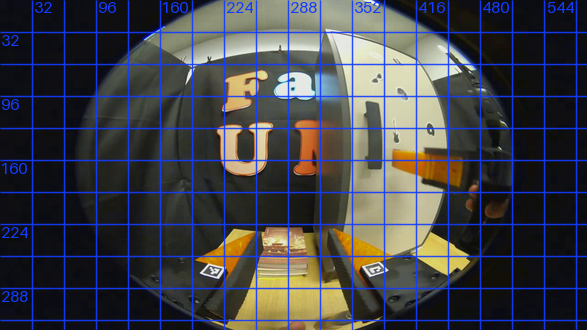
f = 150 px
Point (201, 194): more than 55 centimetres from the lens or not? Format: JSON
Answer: {"result": true}
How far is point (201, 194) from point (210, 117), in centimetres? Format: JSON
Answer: {"result_cm": 55.9}
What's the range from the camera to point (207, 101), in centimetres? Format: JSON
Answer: {"result_cm": 74.6}
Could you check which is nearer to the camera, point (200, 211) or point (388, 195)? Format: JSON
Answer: {"result": "point (388, 195)"}
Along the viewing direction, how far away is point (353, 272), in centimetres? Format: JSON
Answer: {"result_cm": 6.8}
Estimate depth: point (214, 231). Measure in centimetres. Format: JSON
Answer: {"result_cm": 85.3}
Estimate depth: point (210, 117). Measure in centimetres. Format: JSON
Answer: {"result_cm": 77.0}
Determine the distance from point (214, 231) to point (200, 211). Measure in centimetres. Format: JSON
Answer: {"result_cm": 20.9}
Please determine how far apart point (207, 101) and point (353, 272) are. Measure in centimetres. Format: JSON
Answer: {"result_cm": 107.7}
